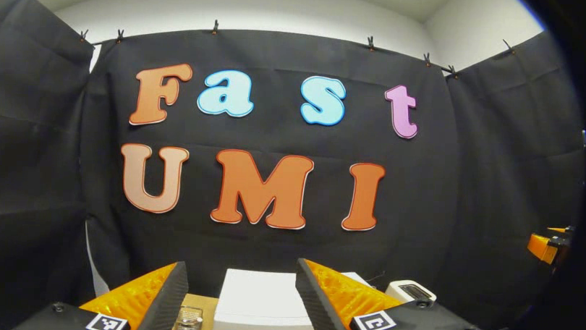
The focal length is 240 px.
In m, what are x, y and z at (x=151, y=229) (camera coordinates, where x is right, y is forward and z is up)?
(-0.563, 0.782, -0.309)

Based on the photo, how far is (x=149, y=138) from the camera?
80.2 centimetres

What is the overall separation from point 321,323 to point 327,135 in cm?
85.2

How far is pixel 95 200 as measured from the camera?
764 millimetres

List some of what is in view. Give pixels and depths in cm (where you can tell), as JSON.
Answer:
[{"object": "toaster", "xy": [410, 292], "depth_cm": 63.3}, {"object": "small glass jar", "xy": [189, 323]}, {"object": "white microwave oven", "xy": [260, 324], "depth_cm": 35.3}]

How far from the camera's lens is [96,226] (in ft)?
2.476

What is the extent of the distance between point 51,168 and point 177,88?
2.233ft

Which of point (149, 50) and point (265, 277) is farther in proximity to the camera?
point (149, 50)

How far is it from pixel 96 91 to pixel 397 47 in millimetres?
1654

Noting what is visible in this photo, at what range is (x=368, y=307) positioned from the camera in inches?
3.41

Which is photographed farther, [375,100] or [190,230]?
[375,100]

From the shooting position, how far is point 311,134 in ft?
2.928

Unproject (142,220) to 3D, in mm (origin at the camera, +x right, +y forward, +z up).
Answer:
(-605, 782, -267)

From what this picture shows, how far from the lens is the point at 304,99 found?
90.9cm

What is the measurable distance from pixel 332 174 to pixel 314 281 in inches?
31.27

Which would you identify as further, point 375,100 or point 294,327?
point 375,100

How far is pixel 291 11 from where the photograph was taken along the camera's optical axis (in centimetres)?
98.7

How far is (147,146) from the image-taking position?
0.796 m
